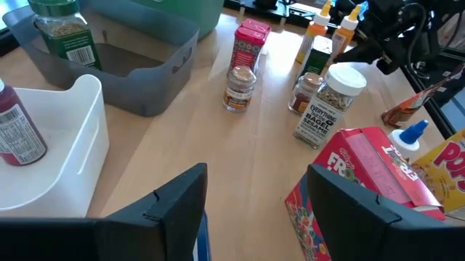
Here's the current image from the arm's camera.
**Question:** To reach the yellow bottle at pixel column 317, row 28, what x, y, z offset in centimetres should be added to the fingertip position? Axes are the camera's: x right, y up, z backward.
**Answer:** (14.1, 21.1, -32.0)

